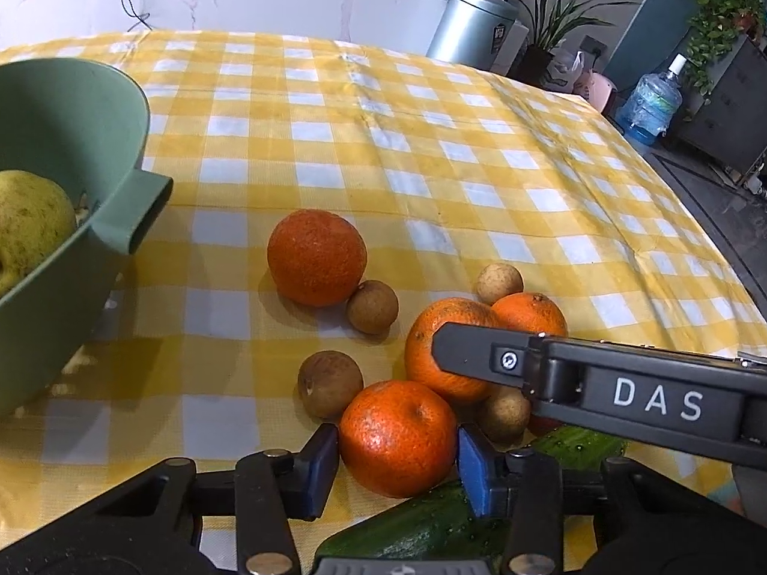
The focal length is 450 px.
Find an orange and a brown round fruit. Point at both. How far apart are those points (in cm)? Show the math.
Orange: at (398, 430), depth ≈ 13.9 cm
Brown round fruit: at (331, 378), depth ≈ 17.0 cm
Gap across the image ≈ 2.9 cm
Depth gap = 17.0 − 13.9 = 3.1 cm
Distance = √(gap across the image² + depth gap²) = √(2.9² + 3.1²) = 4.2 cm
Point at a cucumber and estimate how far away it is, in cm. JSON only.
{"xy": [435, 524], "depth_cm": 13.4}
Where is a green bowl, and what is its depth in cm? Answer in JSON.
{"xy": [68, 120], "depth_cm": 16.6}
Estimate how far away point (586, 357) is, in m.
0.104
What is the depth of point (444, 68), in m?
0.472
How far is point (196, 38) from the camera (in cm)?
36.0
